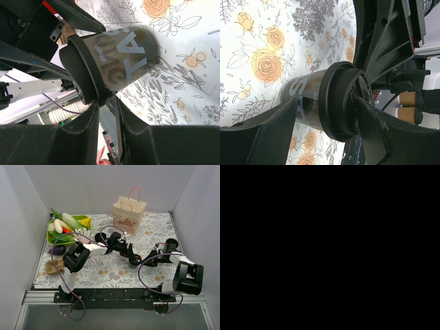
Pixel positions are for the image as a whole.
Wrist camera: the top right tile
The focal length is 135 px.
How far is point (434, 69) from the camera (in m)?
0.292
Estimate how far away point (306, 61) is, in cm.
23.1
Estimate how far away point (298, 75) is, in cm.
21.7
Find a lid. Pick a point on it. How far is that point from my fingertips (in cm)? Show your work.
Where the fingertips would meet: at (325, 100), depth ≈ 14.9 cm
Lid: at (340, 99), depth ≈ 11.8 cm
Ahead = object depth - fingertip depth = 11.8 - 14.9 = -3.1 cm
Right of the fingertips ≈ 1.3 cm
Down from the fingertips ≈ -0.4 cm
Total distance = √(ahead² + right² + down²) = √((-3.1)² + 1.3² + (-0.4)²) = 3.4 cm
